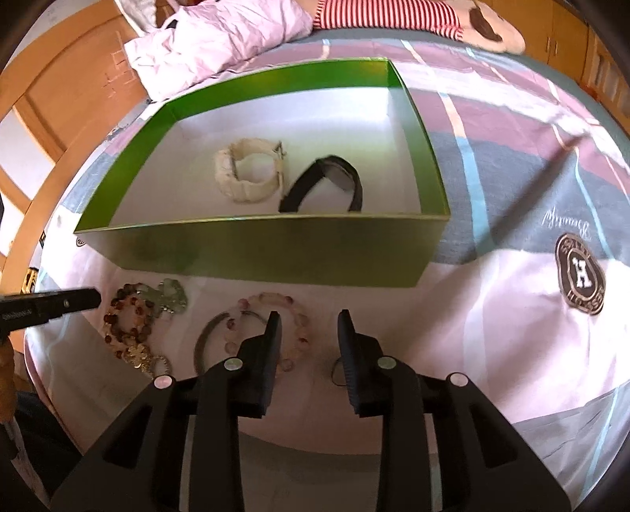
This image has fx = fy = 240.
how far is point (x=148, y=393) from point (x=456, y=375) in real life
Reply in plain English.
Somewhere around 10 centimetres.
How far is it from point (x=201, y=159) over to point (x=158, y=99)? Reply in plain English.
That's roughly 43 centimetres.
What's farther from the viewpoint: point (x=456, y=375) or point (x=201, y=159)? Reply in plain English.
I'd go with point (x=201, y=159).
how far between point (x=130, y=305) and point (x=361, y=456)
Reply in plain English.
Roughly 22 centimetres.
